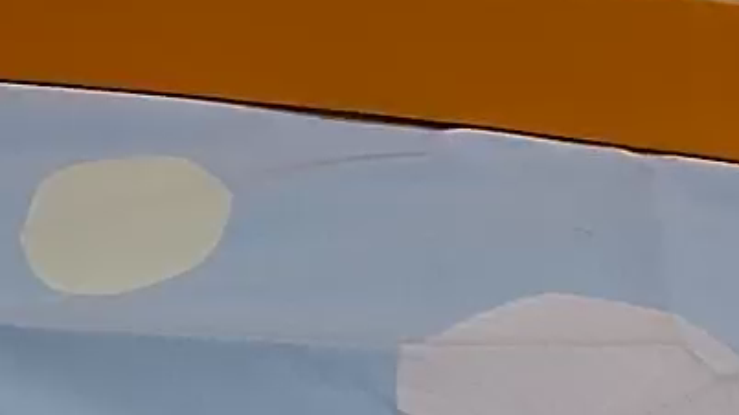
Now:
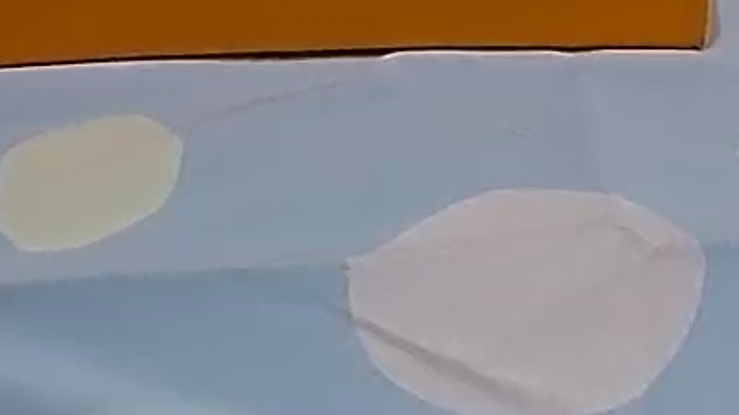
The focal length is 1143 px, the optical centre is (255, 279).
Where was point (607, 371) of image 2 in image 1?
out of view
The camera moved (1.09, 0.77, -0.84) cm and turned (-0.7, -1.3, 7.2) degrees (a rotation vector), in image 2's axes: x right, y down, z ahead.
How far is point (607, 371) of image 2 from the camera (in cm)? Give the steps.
In image 1: out of view, so can't triangulate
Depth by eye ≈ 14.5 cm
